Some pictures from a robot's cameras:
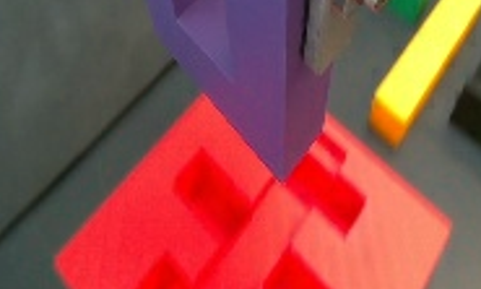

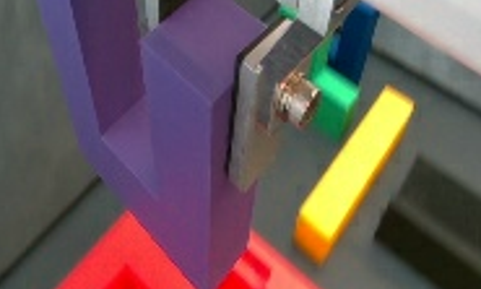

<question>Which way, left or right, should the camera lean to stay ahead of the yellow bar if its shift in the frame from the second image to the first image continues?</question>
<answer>Right</answer>
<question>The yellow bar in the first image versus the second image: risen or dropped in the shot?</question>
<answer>Risen</answer>
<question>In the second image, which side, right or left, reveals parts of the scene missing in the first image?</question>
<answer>Right</answer>
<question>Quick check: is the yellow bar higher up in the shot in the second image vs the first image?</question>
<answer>No</answer>
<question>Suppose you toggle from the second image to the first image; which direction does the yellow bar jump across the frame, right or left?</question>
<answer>Right</answer>
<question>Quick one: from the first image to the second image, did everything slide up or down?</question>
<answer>Down</answer>
